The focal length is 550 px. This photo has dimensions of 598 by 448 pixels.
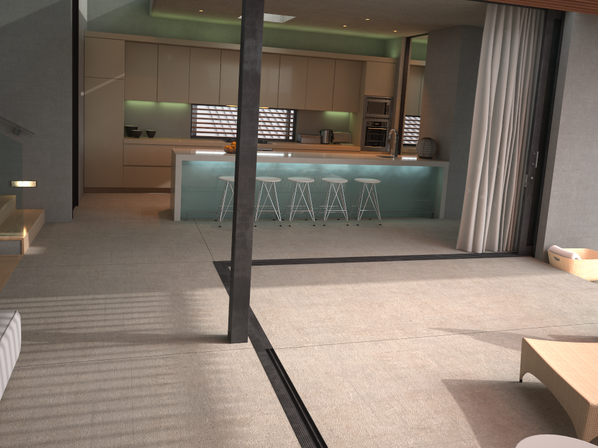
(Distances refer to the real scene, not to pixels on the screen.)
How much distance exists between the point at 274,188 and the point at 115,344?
434 cm

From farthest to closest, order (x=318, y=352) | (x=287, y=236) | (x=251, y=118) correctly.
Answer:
(x=287, y=236) → (x=318, y=352) → (x=251, y=118)

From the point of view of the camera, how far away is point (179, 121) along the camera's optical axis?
31.5 feet

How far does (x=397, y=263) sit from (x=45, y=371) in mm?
3809

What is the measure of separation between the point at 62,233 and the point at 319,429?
14.9ft

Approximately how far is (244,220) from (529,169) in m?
4.20

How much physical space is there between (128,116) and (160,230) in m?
3.44

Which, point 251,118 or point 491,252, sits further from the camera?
point 491,252

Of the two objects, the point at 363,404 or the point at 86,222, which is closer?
the point at 363,404

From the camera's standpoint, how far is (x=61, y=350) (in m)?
3.63

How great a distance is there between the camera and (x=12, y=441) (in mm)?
2720

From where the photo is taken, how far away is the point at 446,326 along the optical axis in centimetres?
445

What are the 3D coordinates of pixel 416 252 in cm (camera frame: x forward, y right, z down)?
(652, 139, 33)

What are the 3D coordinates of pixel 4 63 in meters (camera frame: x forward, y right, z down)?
(6.29, -3.48, -1.89)

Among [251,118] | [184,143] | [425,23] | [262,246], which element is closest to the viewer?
[251,118]

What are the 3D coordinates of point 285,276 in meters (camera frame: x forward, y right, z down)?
(5.43, -0.13, 0.51)

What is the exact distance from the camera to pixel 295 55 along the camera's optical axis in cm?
954

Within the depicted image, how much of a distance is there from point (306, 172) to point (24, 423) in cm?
553

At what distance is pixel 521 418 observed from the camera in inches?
127

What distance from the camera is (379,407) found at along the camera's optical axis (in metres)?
3.25

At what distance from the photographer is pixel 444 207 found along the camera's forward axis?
850 cm

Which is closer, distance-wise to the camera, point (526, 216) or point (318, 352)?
point (318, 352)

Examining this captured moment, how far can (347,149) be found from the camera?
999 centimetres
